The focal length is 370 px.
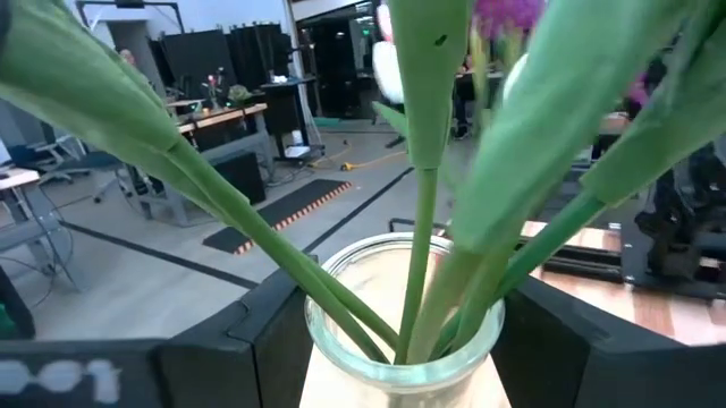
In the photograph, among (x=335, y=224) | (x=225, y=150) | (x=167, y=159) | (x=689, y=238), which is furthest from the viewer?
(x=225, y=150)

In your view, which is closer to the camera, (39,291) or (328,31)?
(39,291)

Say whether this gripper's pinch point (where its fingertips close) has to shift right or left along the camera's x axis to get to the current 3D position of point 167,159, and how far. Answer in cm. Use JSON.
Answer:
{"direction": "left", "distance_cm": 4.3}

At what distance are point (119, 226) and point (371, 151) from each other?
2.630 m

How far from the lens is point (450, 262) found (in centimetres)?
7.5

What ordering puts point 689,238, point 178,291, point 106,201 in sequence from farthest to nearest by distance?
point 106,201 → point 178,291 → point 689,238

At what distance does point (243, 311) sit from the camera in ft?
0.228

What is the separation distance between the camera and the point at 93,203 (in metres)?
3.814

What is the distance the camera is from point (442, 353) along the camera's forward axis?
0.283 feet

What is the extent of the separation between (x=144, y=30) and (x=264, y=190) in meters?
2.002

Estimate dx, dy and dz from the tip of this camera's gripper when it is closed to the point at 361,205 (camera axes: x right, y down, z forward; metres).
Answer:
(-0.043, -0.032, 2.923)

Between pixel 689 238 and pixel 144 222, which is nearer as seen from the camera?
pixel 689 238

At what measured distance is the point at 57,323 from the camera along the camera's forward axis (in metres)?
2.053

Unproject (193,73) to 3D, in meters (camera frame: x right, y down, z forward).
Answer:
(-1.640, -1.281, 3.480)

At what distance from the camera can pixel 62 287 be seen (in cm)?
239.6

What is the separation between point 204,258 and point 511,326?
2705 mm

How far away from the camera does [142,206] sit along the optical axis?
330.5 cm

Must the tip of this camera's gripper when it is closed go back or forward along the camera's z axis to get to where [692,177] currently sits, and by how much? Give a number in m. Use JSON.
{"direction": "forward", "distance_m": 0.384}

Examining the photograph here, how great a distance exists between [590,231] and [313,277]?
807 millimetres

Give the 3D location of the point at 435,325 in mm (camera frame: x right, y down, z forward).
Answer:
(16, 27, 84)

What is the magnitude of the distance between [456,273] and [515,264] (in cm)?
1.2

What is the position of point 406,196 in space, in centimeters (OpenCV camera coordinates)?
(35.0, -9.0, 311.5)

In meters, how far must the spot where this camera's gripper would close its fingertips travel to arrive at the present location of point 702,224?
0.607

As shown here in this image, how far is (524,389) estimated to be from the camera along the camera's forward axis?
0.079 metres

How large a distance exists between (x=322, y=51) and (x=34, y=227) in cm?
410.0

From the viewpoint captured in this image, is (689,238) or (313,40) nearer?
(689,238)

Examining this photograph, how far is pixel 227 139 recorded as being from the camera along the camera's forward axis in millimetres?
3324
